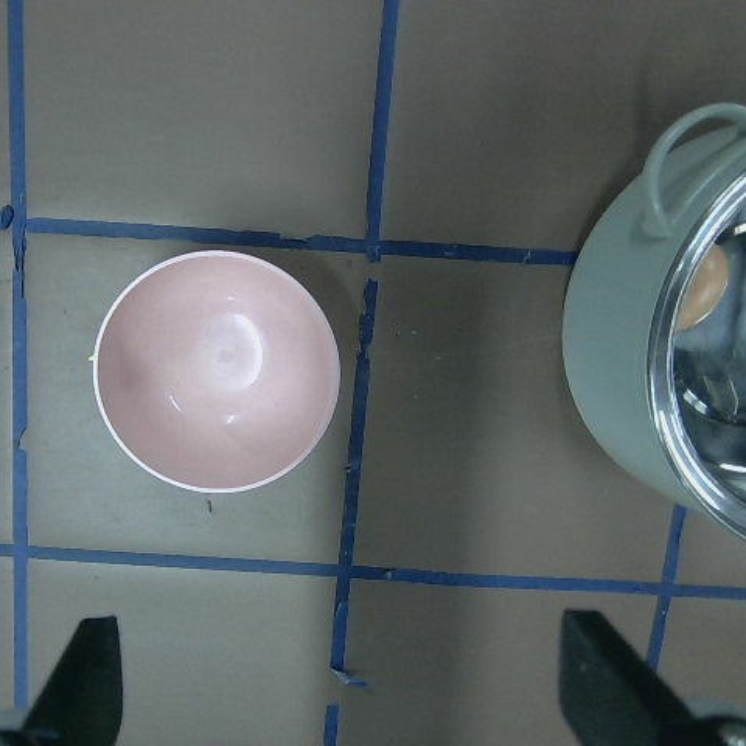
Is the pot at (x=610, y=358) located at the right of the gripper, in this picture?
Yes

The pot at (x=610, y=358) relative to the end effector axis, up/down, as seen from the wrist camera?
Up 1.5 inches

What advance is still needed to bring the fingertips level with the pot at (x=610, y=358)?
10.0 inches

